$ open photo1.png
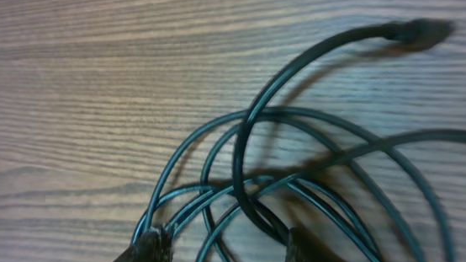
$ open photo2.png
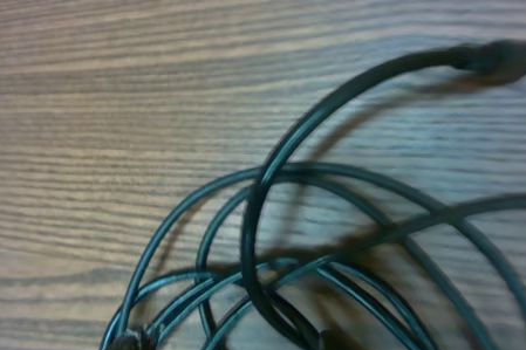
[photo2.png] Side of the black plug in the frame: right.
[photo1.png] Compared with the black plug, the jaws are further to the left in the image.
